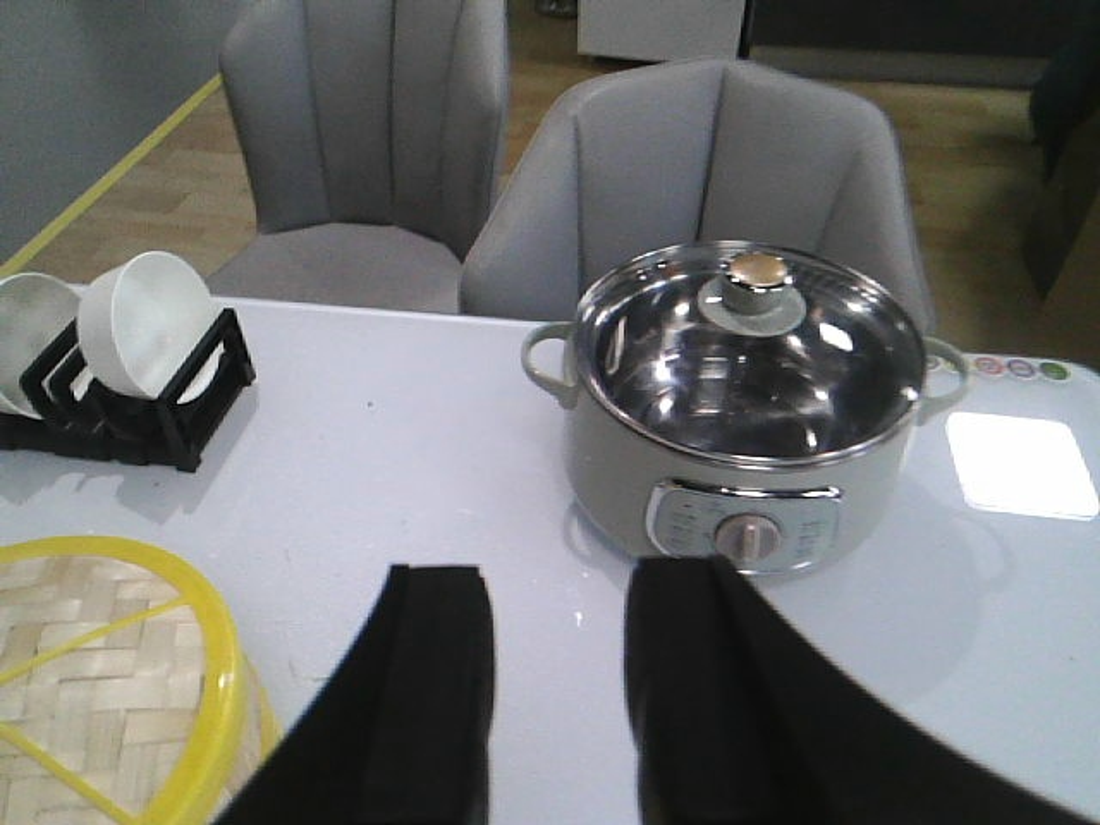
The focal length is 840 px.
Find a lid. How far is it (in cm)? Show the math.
Pixel: (743, 353)
Edge pixels: (577, 324), (921, 385)
Size in pixels = √((921 − 577)² + (385 − 324)²) = 349 px
True size ≈ 22.8 cm
Depth = focal length × true size ÷ size in pixels = 840 × 22.8 ÷ 349 = 54.9 cm
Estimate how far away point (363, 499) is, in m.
0.665
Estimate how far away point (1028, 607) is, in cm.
59.0
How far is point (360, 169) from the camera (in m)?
1.480
